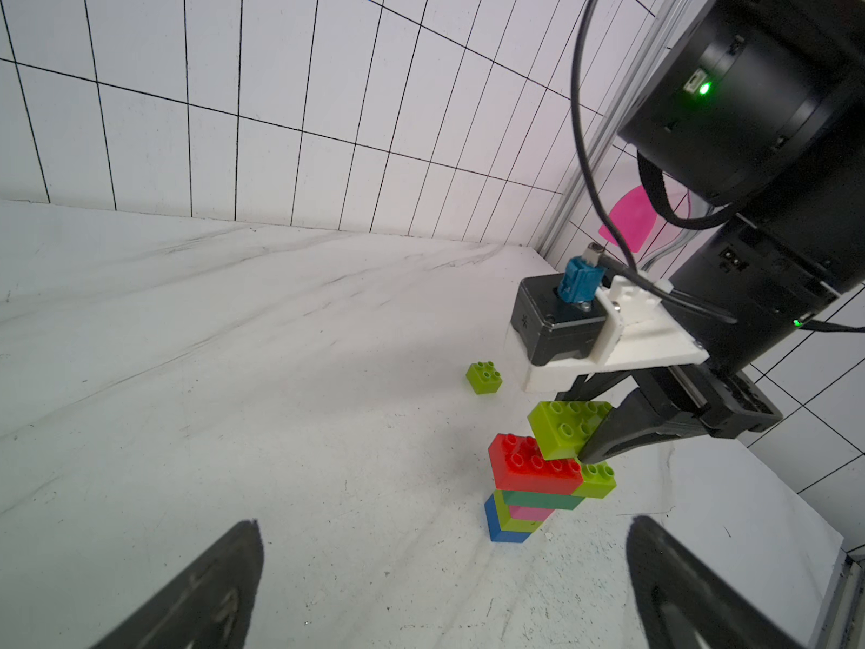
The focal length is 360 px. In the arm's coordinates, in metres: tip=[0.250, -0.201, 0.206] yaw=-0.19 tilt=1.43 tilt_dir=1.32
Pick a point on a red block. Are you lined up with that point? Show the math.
Red block: at (532, 474)
Going straight down, the gripper lands: below the image
Error right in the image: about 0.108 m
Error up in the image: about 0.100 m
Image right, in the arm's axes = (cos(yaw), sin(yaw)) = (cos(-0.19), sin(-0.19)) = (0.982, -0.189)
Image up, in the arm's axes = (-sin(yaw), cos(yaw)) = (0.189, 0.982)
Move = error right * image right + error up * image up = 0.108 * (0.982, -0.189) + 0.100 * (0.189, 0.982) = (0.125, 0.078) m
Target = tip + move = (0.250, -0.201) + (0.125, 0.078) = (0.375, -0.123) m
Distance to move = sqrt(0.125^2 + 0.078^2) = 0.147 m
Lined up (within 0.02 m)? 0.147 >= 0.02, so no
